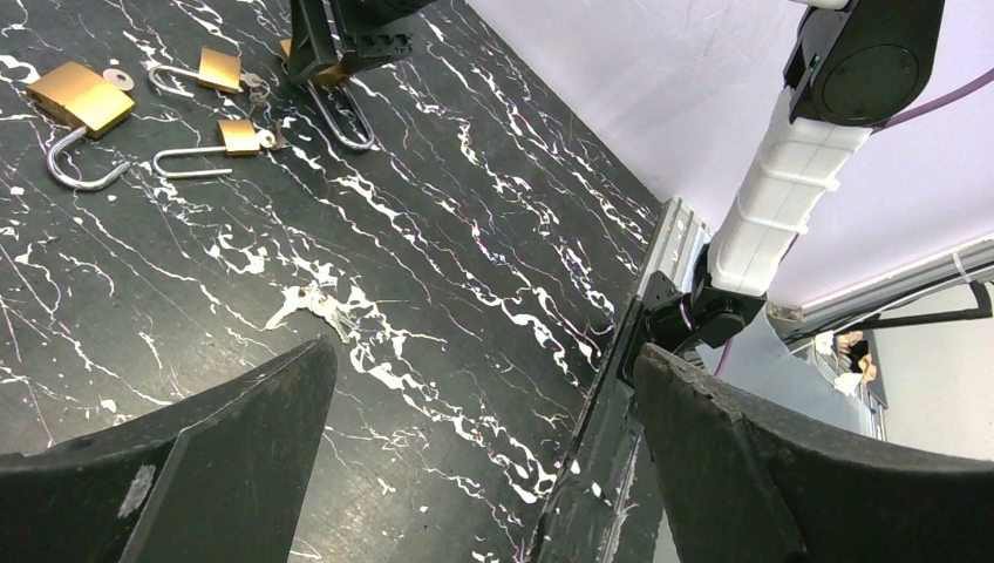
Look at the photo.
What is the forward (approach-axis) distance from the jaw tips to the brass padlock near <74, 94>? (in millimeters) About 245 mm.
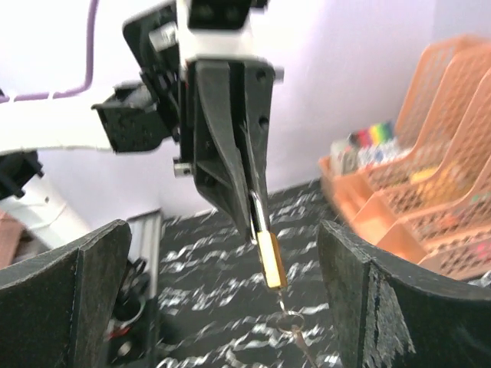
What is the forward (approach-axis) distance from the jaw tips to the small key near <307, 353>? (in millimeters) About 45 mm.
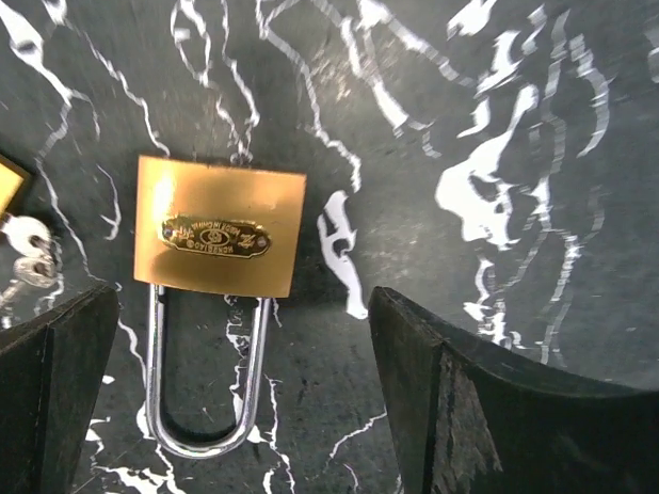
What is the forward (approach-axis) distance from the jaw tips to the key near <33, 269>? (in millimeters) About 24 mm.
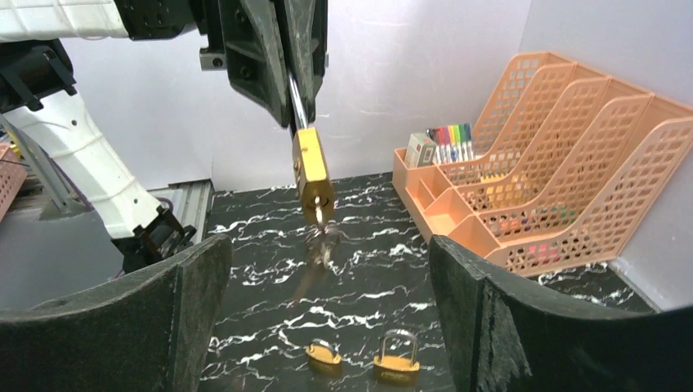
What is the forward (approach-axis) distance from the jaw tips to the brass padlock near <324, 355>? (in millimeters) About 56 mm.
